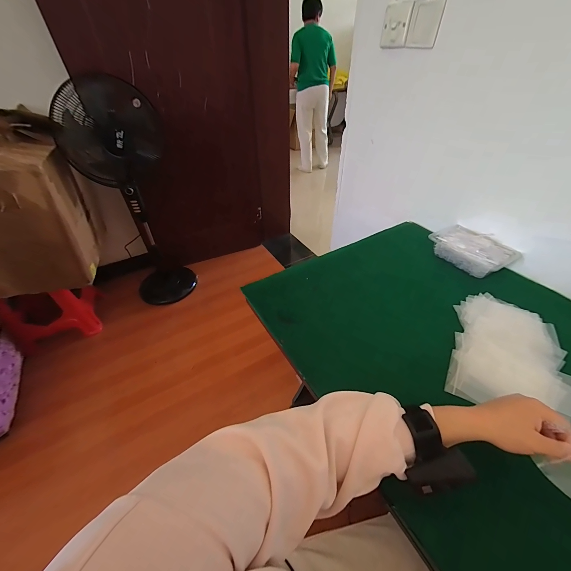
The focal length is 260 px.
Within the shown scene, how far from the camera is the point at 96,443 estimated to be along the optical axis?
109.6 cm

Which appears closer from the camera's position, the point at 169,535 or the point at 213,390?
the point at 169,535

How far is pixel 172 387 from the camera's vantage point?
124.1 cm

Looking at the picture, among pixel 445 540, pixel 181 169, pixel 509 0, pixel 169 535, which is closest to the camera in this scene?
pixel 169 535

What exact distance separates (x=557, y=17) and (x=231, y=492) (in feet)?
3.631

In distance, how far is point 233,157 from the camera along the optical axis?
1.620 m

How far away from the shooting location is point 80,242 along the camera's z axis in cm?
110.4

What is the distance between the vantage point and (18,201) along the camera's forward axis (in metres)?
0.864

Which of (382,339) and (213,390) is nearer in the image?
(382,339)

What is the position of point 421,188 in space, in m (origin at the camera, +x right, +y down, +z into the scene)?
(0.446, -0.317, 0.854)

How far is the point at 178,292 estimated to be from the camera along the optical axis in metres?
1.703

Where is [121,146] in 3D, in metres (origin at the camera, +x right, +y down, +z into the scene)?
(-0.658, -0.558, 1.047)

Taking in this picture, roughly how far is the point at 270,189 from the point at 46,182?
1.244 metres

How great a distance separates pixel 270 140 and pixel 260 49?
431 millimetres

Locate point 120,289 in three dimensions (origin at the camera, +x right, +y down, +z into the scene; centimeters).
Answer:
(-95.7, 2.0, 152.0)

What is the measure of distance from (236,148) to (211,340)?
116.2 cm

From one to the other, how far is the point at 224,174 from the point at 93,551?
1.739 meters

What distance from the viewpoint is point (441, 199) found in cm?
84.3

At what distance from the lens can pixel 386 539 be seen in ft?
1.371

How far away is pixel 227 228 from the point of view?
1.819 metres

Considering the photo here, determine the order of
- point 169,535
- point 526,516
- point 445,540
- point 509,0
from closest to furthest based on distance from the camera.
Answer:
point 169,535
point 526,516
point 445,540
point 509,0

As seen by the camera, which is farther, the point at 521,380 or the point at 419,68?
the point at 419,68

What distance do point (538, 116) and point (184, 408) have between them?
1605mm
